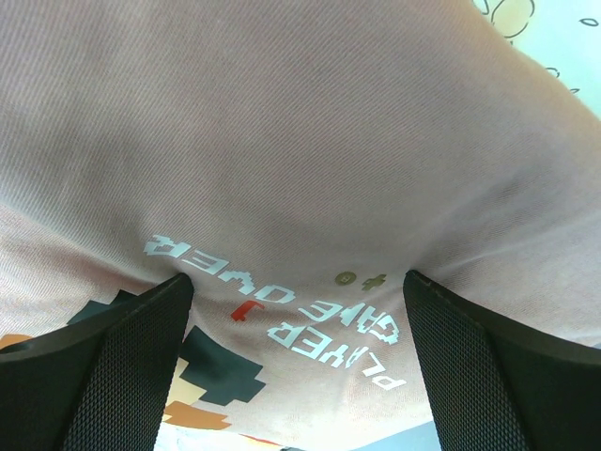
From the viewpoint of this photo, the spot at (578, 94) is 107 mm away.
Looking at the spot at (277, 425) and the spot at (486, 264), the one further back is the spot at (277, 425).
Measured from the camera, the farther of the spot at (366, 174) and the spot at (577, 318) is the spot at (577, 318).
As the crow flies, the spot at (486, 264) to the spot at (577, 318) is 50 mm.
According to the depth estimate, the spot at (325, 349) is 160 mm from the camera.
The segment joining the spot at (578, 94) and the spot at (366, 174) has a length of 67 mm.
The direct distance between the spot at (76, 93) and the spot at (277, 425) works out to 172 mm.
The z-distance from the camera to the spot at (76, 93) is 85 mm.
